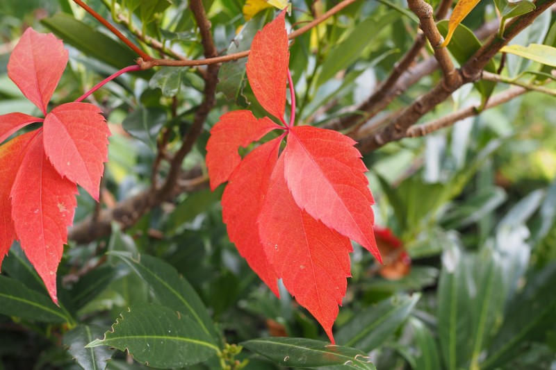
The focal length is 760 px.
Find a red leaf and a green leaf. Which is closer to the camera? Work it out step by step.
Red leaf: at (304, 253), depth ≈ 39.4 cm
Green leaf: at (159, 337), depth ≈ 43.8 cm
Comparison: 39.4 < 43.8
Answer: red leaf
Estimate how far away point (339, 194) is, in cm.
38.5
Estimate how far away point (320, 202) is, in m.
0.38
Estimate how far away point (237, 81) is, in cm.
43.9
